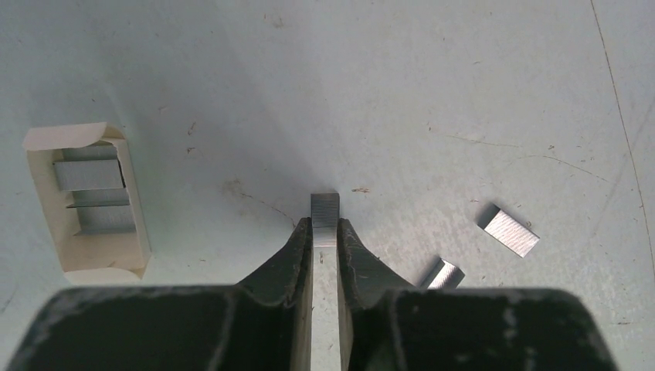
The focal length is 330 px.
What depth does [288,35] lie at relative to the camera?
0.431ft

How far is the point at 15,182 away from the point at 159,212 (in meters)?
0.06

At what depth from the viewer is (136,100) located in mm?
135

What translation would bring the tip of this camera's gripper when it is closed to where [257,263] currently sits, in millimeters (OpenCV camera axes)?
(-32, 19, 7)

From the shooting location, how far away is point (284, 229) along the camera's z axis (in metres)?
0.15

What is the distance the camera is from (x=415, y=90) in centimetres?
13.9

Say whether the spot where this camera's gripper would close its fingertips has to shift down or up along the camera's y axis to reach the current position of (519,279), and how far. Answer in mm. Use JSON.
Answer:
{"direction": "down", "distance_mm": 29}

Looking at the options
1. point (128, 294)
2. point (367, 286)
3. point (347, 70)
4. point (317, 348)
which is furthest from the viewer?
point (317, 348)

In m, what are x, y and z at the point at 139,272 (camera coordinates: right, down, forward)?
(-0.080, 0.036, 0.139)

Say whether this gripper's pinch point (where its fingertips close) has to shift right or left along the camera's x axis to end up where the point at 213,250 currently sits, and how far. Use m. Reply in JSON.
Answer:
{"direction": "left", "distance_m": 0.052}

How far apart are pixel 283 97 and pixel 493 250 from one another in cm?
12.2

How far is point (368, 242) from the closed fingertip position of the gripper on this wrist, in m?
0.02

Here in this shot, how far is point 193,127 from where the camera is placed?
0.14 metres

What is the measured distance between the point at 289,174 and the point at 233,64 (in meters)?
0.05

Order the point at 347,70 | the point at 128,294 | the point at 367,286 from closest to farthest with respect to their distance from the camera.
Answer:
the point at 128,294 → the point at 367,286 → the point at 347,70

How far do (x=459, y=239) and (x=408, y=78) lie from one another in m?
0.08

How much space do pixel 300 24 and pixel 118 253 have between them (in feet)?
0.40

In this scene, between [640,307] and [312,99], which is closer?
[312,99]

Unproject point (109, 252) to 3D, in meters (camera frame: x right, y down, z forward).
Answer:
(-0.093, 0.028, 0.139)

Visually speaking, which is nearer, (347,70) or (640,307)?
(347,70)

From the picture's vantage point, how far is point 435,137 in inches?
5.72

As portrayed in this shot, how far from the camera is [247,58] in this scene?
5.22 inches

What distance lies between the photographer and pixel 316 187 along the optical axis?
0.486 ft

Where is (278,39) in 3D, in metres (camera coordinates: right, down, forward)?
(-0.020, -0.058, 0.131)

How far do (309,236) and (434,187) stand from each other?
65 mm

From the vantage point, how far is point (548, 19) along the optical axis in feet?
0.44

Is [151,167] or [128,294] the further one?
[151,167]
